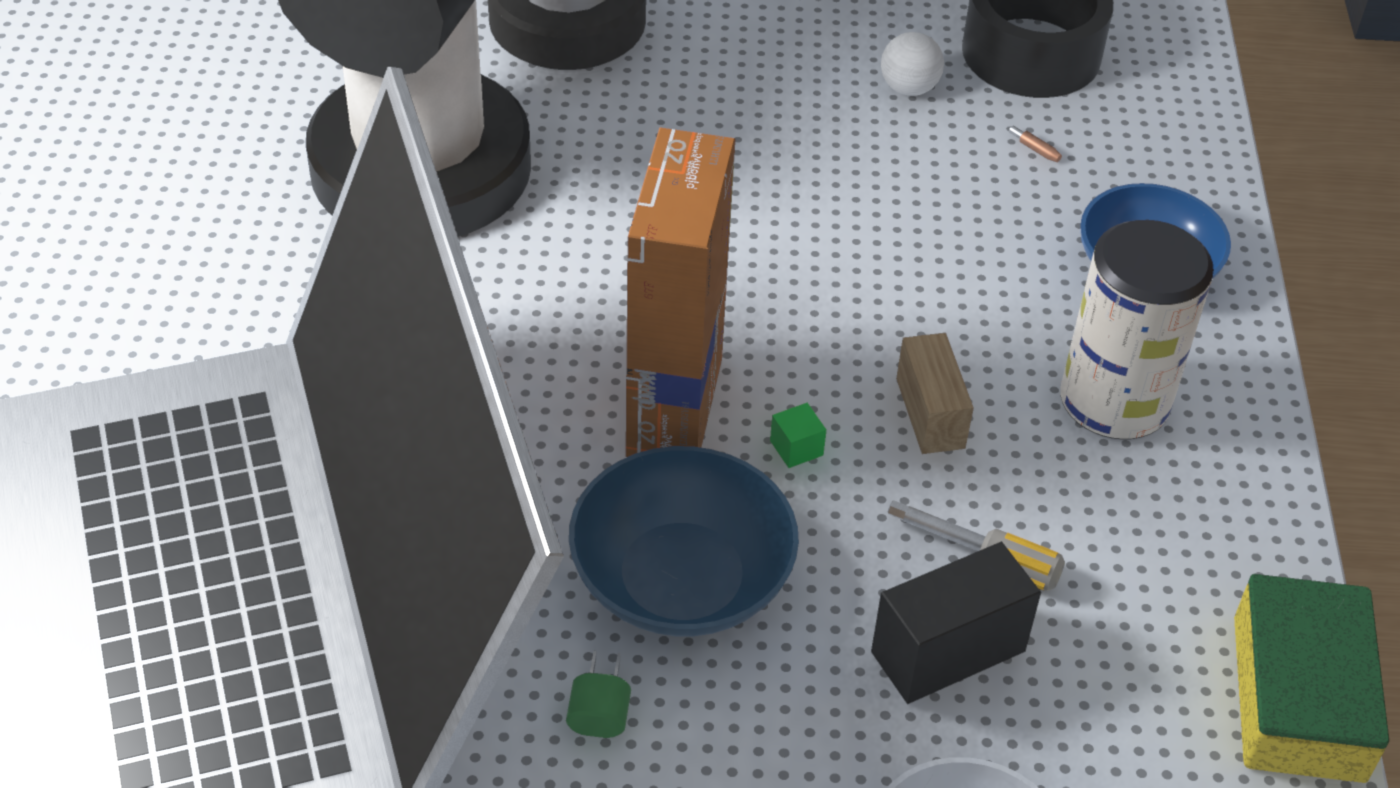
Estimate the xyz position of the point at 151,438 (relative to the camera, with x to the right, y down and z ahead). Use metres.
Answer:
(-0.312, 0.025, 1.154)

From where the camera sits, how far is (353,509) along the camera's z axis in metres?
1.086

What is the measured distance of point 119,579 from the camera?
1.089m

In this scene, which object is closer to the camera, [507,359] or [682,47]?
[507,359]

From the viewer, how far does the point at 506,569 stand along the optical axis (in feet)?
2.970

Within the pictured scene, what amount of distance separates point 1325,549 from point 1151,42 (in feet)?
1.481

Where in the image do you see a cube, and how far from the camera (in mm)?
(798, 435), 1157 mm

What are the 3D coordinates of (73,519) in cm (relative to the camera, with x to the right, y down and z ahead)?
(-34.4, 6.9, 111.4)

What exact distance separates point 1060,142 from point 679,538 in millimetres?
429

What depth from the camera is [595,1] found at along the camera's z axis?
1391mm

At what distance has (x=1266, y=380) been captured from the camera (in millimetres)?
1229

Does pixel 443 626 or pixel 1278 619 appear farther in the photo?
pixel 1278 619

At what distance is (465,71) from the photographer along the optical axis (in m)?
1.240

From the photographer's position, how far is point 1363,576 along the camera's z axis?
2053 millimetres

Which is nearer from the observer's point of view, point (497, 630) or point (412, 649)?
point (497, 630)

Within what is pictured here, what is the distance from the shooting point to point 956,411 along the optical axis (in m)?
1.157

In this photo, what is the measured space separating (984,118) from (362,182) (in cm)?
47.4

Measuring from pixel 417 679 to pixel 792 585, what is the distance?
9.01 inches
